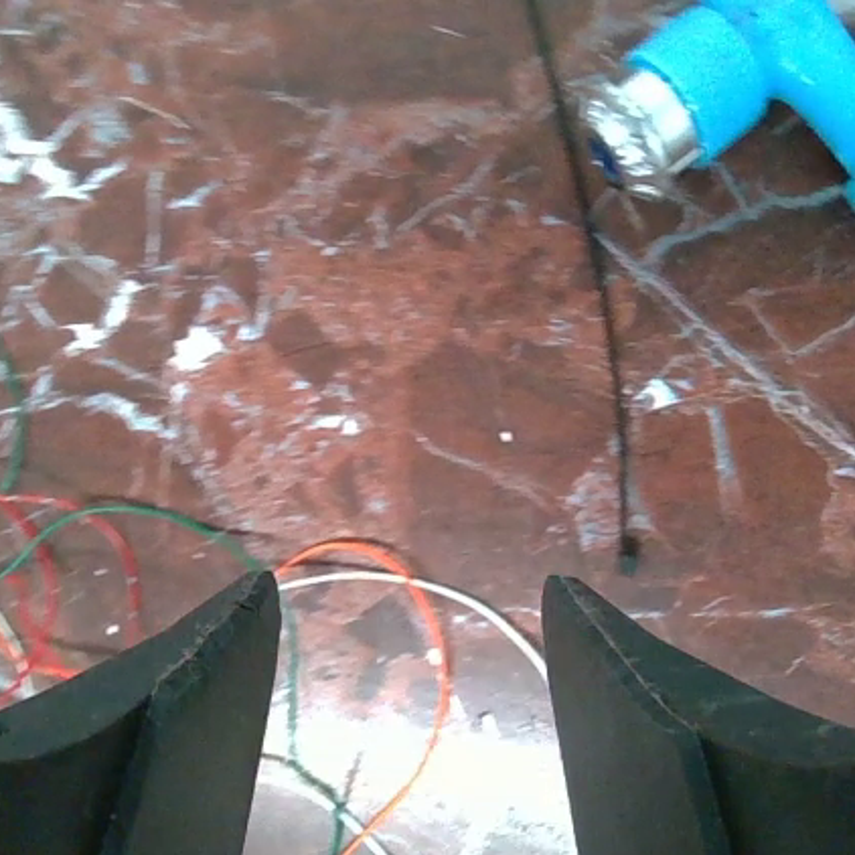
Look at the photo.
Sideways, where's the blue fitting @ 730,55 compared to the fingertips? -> Maybe 91 mm right.
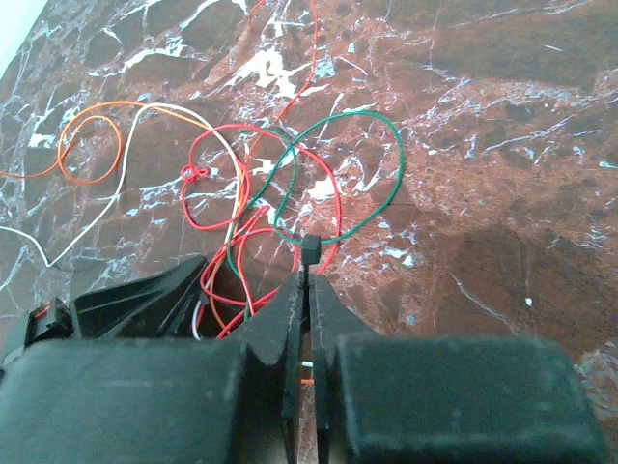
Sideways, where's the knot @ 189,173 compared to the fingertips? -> Maybe 88 mm left.
